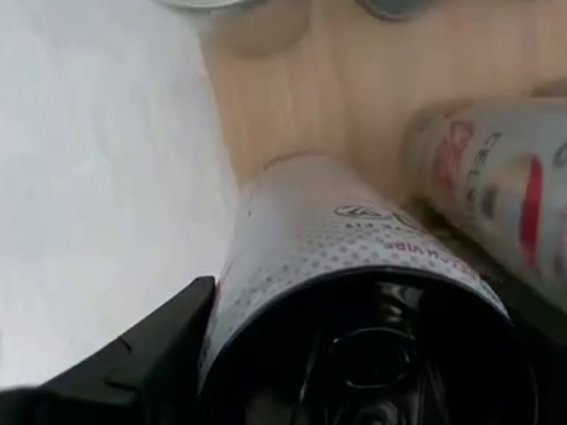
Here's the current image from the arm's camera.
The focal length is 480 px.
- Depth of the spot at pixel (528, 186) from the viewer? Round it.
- 13 centimetres.
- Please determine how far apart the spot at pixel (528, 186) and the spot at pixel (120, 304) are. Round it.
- 26 centimetres.
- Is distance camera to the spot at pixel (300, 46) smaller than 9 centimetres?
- Nope.
